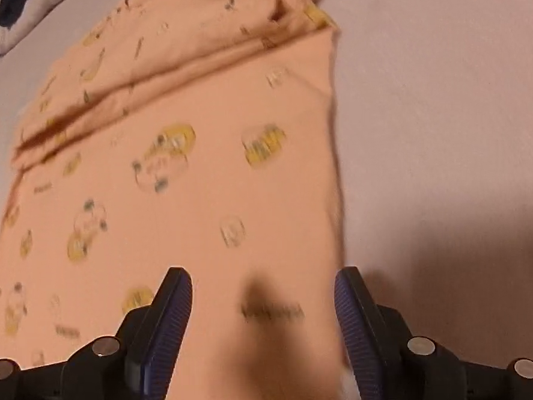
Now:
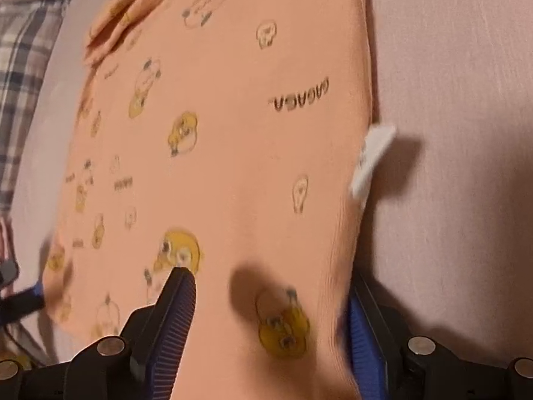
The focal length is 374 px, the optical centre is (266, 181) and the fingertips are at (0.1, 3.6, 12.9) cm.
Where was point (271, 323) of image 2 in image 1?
out of view
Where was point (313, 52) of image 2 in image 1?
[286, 273]
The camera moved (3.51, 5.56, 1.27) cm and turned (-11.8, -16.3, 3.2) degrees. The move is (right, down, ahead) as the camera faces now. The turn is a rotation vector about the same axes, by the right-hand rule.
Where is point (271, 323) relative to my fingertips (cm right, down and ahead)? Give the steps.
Same point in image 1: out of view, so can't triangulate
Depth by eye ≈ 12.1 cm
Right of the camera ≈ 0.2 cm
Down from the camera ≈ 4.8 cm
From the fingertips = (right, down, depth) - fingertips = (0.2, 4.8, 12.1) - (0.1, 3.6, 12.9) = (0.1, 1.2, -0.8) cm
Between the fingers? yes
